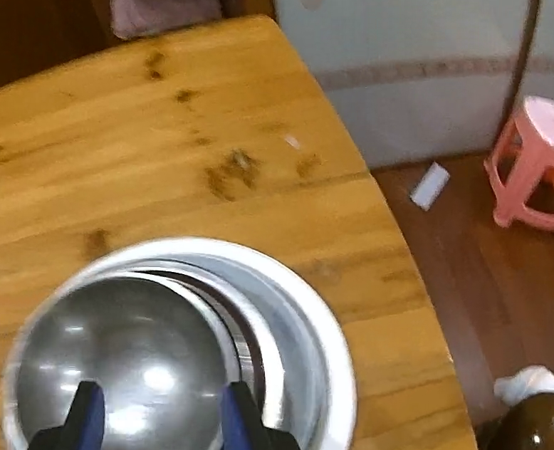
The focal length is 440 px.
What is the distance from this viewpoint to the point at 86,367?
18.1cm

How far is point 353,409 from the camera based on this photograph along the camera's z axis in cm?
23.6

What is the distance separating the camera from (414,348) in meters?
0.278

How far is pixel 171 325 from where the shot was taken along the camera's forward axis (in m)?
0.192

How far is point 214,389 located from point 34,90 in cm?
50.9

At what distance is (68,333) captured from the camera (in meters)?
0.187

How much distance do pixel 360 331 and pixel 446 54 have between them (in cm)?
98.1

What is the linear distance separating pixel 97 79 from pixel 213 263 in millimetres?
350

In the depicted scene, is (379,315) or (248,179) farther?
(248,179)

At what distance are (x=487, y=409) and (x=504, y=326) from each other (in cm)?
22.1

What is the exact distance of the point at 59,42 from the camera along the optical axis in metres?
1.306

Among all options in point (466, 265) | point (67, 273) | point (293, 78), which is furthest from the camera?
point (466, 265)

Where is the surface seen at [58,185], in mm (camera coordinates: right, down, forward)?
(-209, -43, 384)

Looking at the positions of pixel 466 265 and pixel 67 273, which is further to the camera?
pixel 466 265

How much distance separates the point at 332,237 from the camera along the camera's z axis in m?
0.334

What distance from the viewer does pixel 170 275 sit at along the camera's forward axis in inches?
8.64

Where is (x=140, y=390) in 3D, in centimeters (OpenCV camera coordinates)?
(-5.9, 7.4, 17.9)
